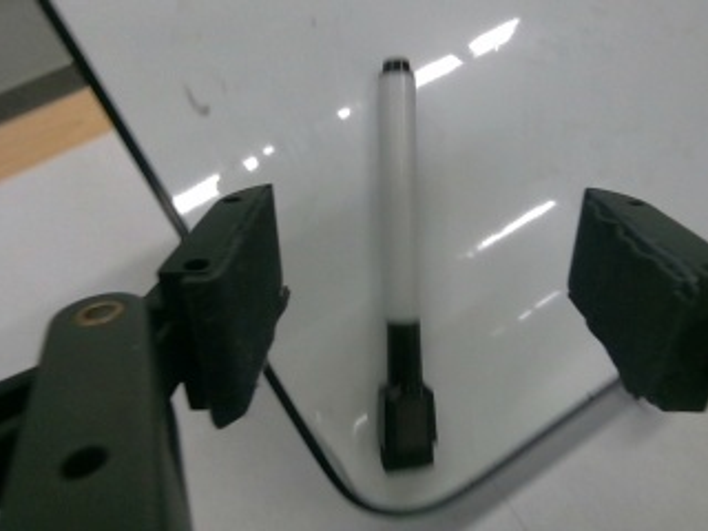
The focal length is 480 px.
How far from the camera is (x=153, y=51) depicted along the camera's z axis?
13.2 cm

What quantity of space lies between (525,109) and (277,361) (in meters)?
0.111

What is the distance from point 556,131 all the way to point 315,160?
8.0cm

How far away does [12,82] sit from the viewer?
1.175 ft

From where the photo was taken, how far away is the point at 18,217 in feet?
0.977

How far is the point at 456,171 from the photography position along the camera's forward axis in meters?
0.148

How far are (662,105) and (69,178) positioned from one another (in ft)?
1.053

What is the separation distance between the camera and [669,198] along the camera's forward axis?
0.162 m

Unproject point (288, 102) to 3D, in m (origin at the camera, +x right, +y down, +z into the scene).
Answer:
(-0.018, -0.046, 0.139)

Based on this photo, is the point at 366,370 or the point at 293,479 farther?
the point at 293,479

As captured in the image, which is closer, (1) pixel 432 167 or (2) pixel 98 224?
(1) pixel 432 167

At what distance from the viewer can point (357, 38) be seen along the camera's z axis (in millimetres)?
141

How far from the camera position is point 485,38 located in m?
0.148

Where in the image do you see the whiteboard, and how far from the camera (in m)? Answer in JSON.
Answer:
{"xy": [636, 100], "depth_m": 0.158}

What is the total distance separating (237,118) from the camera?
0.447ft

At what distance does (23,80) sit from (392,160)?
0.340 meters

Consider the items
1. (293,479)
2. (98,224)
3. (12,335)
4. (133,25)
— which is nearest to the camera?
(133,25)

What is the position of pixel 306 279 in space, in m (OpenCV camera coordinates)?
(-0.013, 0.004, 0.142)
